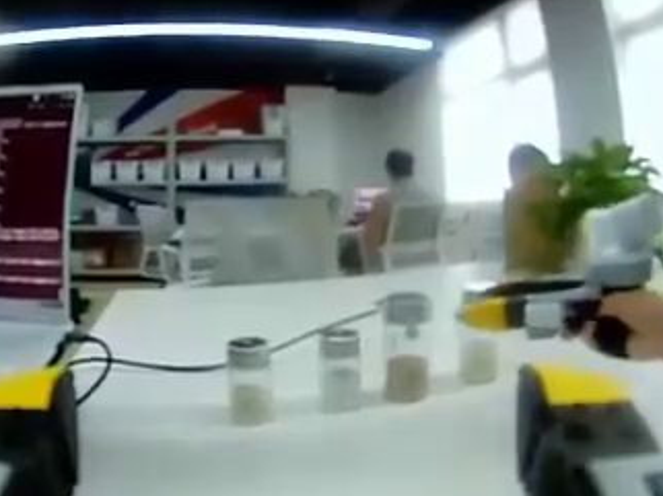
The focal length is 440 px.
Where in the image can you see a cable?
(173, 367)

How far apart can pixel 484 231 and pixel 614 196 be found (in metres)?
0.515

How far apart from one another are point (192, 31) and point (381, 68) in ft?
8.994

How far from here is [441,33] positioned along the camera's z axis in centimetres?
403.7

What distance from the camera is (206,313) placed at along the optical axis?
89.2cm

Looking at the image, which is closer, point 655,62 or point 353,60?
point 655,62

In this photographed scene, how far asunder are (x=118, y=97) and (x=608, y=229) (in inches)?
218.13

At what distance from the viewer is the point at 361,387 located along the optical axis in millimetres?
528

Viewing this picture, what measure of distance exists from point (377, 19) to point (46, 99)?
3.946 m

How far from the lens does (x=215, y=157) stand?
4.928 metres

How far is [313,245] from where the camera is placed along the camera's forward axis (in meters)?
1.679

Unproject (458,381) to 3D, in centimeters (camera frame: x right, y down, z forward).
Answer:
(16.4, 17.7, 52.6)

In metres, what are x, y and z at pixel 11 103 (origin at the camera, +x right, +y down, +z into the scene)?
(-0.338, -0.140, 0.344)

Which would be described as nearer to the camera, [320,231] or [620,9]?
[320,231]

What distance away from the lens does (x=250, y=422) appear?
0.433m

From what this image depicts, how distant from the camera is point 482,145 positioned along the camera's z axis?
151.64 inches

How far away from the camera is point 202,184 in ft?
16.039

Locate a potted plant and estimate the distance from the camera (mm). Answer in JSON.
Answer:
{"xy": [598, 190], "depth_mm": 940}

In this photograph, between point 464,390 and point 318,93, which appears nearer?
point 464,390
